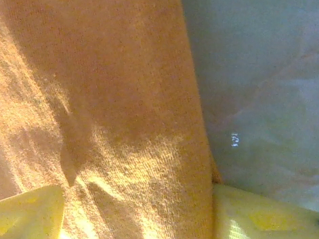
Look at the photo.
> How do I reposition the tool tip sideways and up or down so it's aimed at the flat cloth near (78, 65)?
1) left 2 cm; up 4 cm
2) left 2 cm; down 4 cm
1
> How far forward along the tool axis does the flat cloth near (78, 65) sit relative to the gripper's fingertips? Roughly is fine.
1 cm
